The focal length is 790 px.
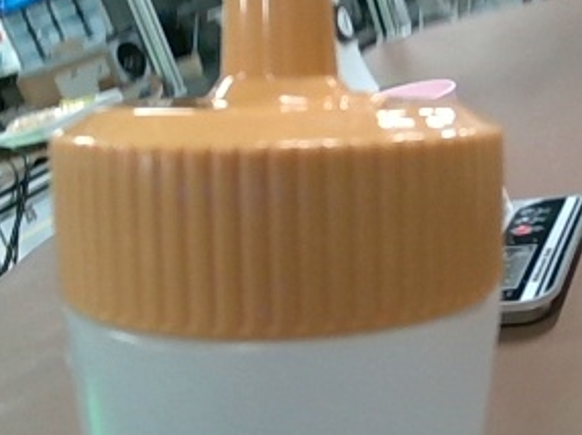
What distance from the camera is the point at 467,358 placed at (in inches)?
3.33

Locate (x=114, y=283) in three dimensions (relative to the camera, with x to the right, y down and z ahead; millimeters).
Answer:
(-17, 7, 80)

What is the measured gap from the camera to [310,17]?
0.292ft

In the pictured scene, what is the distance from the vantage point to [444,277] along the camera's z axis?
7.9cm

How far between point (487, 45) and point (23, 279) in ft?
2.582

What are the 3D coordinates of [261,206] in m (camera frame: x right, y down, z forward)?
(-0.003, -0.001, 0.073)

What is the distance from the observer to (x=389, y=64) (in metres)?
1.381

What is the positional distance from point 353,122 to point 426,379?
0.090 feet

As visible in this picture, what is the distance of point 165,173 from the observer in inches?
2.95

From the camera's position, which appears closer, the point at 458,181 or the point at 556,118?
the point at 458,181

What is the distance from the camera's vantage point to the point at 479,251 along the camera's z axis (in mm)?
82

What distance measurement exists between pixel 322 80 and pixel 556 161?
60.1 cm

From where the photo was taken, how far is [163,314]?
7.7 cm

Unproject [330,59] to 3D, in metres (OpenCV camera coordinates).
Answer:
(0.005, -0.018, 0.090)

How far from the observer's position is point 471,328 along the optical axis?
0.274ft

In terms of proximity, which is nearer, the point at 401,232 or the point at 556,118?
the point at 401,232

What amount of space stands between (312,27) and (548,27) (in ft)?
4.076

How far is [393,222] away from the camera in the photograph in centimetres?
7.5

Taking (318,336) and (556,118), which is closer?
(318,336)

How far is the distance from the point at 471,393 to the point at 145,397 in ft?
0.118
